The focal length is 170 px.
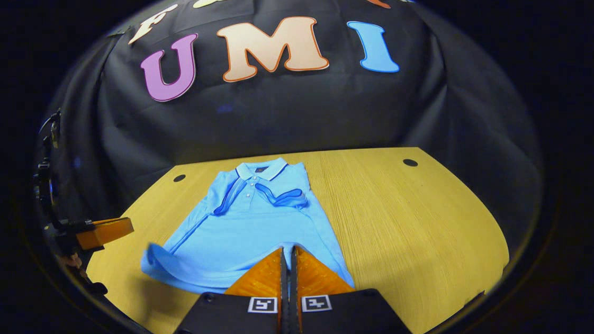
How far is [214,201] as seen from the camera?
1.204 feet

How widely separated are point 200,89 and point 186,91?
0.200 ft

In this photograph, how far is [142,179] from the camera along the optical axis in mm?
561

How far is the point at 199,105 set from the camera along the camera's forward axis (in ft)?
1.633

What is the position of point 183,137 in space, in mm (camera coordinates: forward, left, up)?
(559, 449, 144)

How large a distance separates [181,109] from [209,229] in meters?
0.511

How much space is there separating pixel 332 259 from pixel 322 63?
0.608 meters

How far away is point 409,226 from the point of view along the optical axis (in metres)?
0.259

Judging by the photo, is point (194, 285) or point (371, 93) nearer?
point (194, 285)

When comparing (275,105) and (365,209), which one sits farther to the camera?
(275,105)

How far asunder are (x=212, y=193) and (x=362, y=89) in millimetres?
608

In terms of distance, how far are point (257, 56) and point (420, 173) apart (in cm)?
65.9

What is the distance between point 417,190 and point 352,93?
40.7 centimetres

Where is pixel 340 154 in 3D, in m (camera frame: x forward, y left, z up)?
(0.581, -0.152, 0.052)

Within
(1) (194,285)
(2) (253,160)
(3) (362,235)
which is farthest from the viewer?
(2) (253,160)

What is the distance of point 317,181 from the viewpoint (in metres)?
0.437

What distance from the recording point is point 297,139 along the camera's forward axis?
60.1 cm

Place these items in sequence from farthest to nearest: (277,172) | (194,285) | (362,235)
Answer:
1. (277,172)
2. (362,235)
3. (194,285)

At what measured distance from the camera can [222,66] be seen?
0.432m

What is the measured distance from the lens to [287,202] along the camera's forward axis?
0.353m

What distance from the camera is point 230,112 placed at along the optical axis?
0.530 meters

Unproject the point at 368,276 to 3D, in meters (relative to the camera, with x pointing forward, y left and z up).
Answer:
(0.185, -0.111, -0.181)
